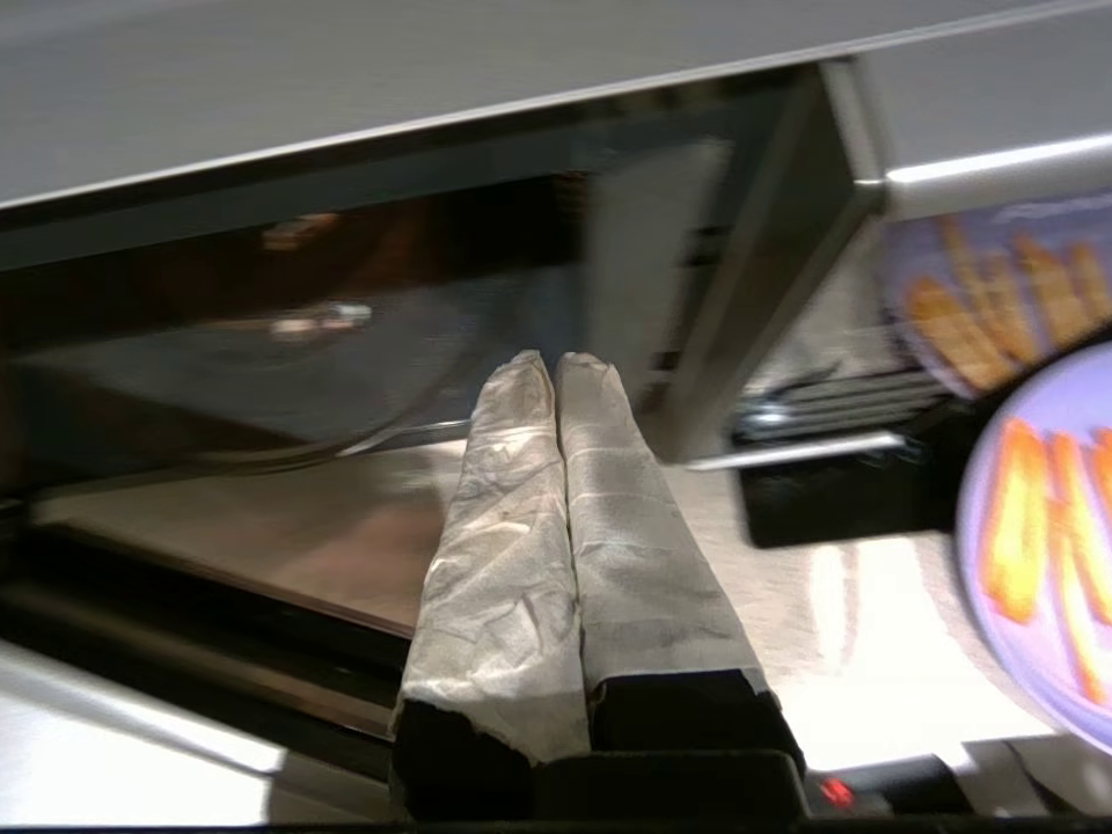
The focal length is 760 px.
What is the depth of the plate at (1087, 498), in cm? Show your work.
Physical span ≈ 18.2 cm
Edges: (1087, 350), (1087, 739)
Span in the image = 739 - 350 = 389 px
Depth = focal length × physical span / span in the image = 760 × 18.2 / 389 = 35.6 cm
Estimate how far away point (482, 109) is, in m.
0.146
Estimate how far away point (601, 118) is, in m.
0.152
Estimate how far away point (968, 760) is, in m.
0.355
